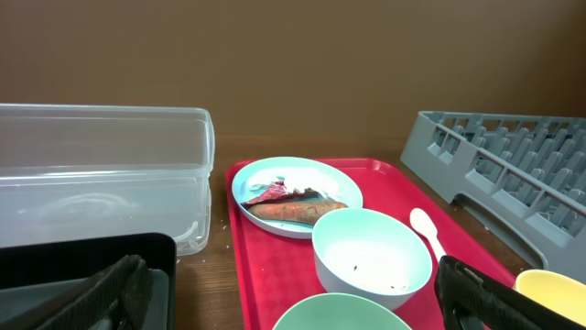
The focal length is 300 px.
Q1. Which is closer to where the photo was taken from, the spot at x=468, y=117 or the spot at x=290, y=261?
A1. the spot at x=290, y=261

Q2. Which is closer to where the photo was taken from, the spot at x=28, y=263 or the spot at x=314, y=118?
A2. the spot at x=28, y=263

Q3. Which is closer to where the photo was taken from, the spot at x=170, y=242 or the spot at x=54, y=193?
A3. the spot at x=170, y=242

